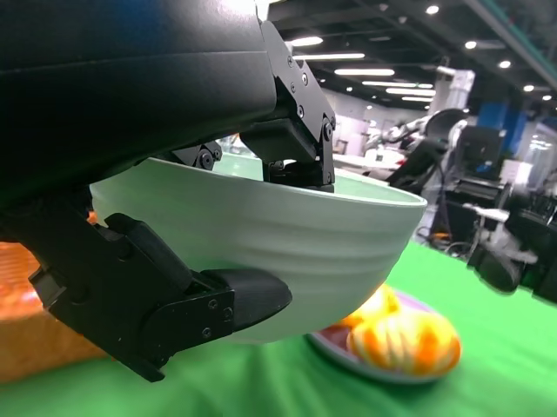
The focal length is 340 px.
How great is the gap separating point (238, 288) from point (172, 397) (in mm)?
254

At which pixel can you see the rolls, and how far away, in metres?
(405, 340), 0.307 metres

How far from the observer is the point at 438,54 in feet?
18.30

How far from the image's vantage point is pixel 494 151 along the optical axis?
3.29m

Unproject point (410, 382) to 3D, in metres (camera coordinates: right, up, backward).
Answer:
(0.122, -0.168, -0.327)

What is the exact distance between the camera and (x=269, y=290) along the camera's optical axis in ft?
0.32

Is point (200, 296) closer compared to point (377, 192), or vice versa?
point (200, 296)

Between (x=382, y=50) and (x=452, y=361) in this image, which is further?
(x=382, y=50)

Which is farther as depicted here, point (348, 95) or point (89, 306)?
point (348, 95)

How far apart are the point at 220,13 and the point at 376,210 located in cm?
7.0

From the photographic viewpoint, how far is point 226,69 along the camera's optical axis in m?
0.06

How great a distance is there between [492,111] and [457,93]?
389.9 centimetres

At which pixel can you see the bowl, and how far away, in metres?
[287, 235], 0.100 metres

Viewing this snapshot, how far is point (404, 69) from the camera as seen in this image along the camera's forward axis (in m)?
5.75

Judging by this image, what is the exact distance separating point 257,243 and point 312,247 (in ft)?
0.06

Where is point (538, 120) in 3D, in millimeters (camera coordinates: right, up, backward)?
(4227, 1478, -5620)

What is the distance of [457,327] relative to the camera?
48.0 centimetres

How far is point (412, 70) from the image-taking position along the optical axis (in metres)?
5.74

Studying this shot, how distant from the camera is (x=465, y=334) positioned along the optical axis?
1.517 feet
